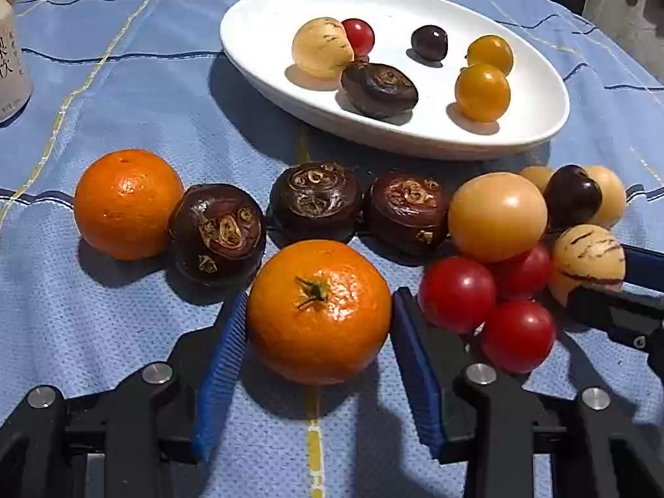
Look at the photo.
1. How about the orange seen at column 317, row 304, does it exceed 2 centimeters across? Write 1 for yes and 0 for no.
1
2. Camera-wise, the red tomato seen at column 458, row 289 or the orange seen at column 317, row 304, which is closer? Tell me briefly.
Closer: the orange
